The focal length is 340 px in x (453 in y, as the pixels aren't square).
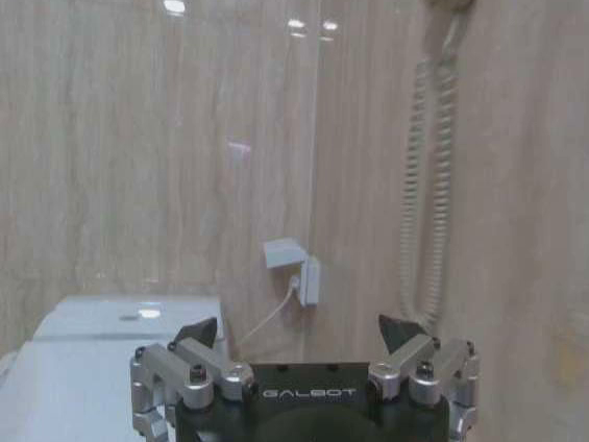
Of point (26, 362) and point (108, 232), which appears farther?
point (108, 232)

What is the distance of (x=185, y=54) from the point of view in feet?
2.71

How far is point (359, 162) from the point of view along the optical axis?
0.59 metres

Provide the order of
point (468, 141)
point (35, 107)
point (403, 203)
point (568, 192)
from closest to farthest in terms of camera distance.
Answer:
1. point (568, 192)
2. point (468, 141)
3. point (403, 203)
4. point (35, 107)

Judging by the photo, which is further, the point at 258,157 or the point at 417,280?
the point at 258,157

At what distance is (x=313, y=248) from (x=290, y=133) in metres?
0.23

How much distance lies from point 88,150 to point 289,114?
1.630 feet

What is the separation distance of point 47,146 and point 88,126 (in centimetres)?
9.8

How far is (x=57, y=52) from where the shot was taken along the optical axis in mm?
775

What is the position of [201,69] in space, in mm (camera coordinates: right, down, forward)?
(-230, -281, 836)

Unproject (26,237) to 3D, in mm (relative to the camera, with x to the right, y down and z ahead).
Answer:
(-640, 29, 787)

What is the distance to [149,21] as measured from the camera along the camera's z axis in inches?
31.74

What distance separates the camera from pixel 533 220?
0.823 feet

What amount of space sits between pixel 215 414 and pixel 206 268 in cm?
78.9

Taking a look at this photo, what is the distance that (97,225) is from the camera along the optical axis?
818 mm

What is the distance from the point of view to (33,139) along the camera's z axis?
777mm

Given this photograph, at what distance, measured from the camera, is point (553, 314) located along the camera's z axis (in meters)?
0.23

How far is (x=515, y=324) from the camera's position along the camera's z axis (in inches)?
10.26

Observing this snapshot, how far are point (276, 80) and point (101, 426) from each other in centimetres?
67.3

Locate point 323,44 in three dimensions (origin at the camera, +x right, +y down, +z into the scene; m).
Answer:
(0.072, -0.329, 0.847)

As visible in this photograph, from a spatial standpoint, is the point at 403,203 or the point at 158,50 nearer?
the point at 403,203

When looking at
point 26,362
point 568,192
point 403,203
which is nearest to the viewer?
point 568,192

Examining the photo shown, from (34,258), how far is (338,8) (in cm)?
83.1
